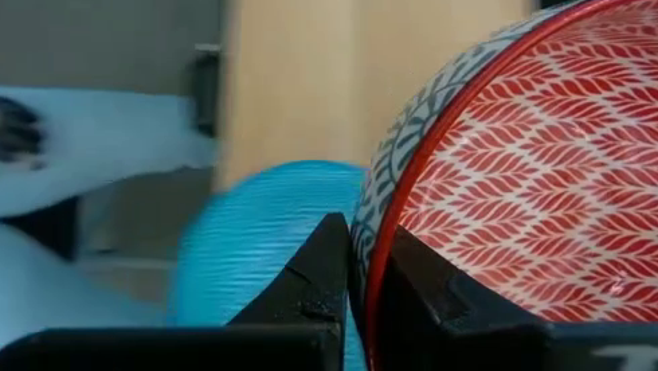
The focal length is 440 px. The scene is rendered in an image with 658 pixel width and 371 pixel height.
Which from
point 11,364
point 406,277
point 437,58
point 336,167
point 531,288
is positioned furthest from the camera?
point 437,58

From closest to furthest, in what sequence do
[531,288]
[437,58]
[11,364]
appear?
[11,364], [531,288], [437,58]

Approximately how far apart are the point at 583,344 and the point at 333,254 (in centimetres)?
5.0

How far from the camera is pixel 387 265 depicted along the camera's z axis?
82 millimetres

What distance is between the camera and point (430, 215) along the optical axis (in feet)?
0.40

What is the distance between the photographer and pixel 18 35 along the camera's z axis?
1412 millimetres

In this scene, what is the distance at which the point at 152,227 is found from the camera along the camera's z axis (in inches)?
43.72

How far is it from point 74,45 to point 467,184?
1559mm

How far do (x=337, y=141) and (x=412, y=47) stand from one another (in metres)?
0.08

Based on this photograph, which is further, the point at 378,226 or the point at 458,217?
the point at 458,217

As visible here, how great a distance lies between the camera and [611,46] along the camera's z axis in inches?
4.35

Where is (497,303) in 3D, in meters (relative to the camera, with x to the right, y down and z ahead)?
(0.025, 0.017, 0.065)

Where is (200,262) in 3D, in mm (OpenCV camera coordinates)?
(-51, 30, 175)

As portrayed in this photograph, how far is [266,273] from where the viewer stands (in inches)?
6.71

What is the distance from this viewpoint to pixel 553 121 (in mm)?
123

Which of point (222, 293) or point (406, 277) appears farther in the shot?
point (222, 293)

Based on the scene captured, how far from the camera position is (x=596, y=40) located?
10.9 cm

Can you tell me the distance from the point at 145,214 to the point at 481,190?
3.676ft

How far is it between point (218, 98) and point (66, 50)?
4.458 ft

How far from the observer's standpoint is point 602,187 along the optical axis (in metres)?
0.13

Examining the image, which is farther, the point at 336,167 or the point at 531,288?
the point at 336,167

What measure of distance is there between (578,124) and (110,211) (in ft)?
3.94

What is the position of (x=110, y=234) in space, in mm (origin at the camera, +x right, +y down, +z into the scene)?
(-563, 126, 1131)
